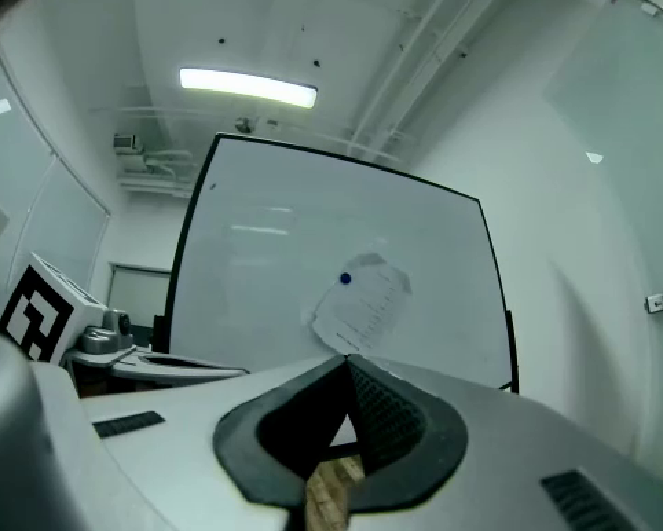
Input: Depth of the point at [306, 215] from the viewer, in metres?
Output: About 0.590 metres
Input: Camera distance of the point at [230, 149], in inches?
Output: About 22.6 inches
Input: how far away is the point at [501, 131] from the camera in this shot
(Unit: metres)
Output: About 1.065 metres
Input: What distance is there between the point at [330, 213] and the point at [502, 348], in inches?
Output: About 34.4 inches
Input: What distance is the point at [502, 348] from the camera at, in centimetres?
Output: About 67.4 centimetres
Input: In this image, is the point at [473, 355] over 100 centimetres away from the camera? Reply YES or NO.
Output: NO
